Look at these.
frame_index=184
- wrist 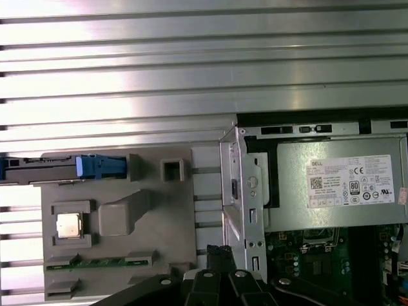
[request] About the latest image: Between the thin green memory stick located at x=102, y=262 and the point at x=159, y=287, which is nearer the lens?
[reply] It's the point at x=159, y=287.
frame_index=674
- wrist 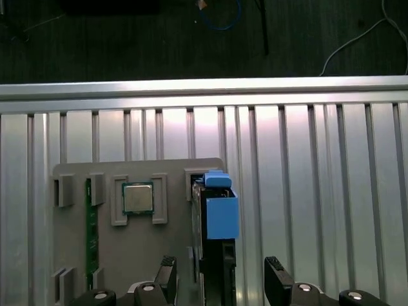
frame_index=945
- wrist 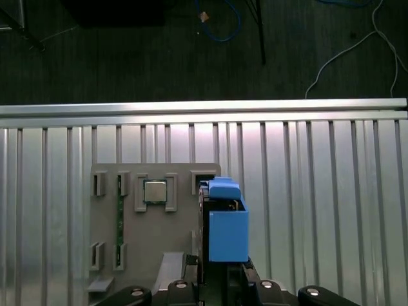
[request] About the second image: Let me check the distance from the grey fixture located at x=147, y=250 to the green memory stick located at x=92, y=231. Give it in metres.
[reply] Straight line: 0.07 metres.
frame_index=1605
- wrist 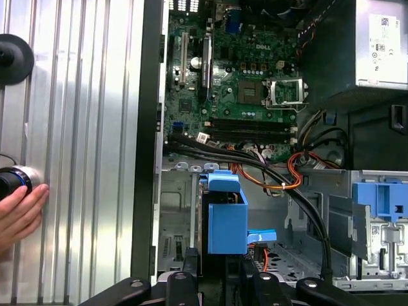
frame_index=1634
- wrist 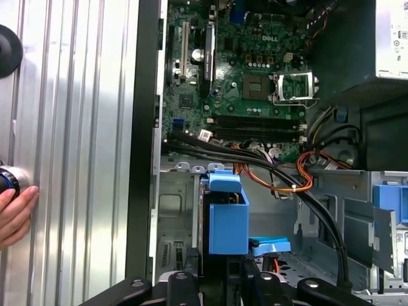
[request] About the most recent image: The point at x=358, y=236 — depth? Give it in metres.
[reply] It's 0.28 metres away.
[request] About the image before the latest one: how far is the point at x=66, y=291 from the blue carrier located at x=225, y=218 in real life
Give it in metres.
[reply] Around 0.42 metres.
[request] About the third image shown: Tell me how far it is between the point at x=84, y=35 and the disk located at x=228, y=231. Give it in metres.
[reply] That's roughly 1.41 metres.
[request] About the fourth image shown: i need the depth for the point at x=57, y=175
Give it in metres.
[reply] The camera is 0.42 metres from the point at x=57, y=175.
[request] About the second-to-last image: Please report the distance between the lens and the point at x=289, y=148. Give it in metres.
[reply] 0.44 metres from the camera.
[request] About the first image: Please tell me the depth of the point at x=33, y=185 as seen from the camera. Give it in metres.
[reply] Looks like 0.36 metres.
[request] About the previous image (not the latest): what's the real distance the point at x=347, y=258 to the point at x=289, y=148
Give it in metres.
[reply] About 0.20 metres, straight-line.
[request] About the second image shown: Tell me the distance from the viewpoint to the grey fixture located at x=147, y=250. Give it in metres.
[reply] It's roughly 0.30 metres from the lens.
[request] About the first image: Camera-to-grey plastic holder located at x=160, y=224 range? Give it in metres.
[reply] I'd estimate 0.36 metres.
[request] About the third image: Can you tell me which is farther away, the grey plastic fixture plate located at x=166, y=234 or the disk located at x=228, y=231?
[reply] The farther one is the grey plastic fixture plate.
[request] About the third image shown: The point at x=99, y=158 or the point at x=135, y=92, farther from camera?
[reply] The point at x=135, y=92 is more distant.
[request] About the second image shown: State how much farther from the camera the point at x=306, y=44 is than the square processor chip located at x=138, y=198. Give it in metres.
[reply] My estimate is 0.91 metres.
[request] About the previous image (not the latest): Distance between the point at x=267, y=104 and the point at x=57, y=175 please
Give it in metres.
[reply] Just about 0.37 metres.
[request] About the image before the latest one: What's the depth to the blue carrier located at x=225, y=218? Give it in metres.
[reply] The blue carrier located at x=225, y=218 sits about 0.12 metres away.
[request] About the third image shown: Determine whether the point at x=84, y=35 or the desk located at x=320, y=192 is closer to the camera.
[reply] The desk located at x=320, y=192 is nearer.
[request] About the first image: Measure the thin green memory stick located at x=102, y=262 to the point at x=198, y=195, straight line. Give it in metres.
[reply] roughly 0.16 metres
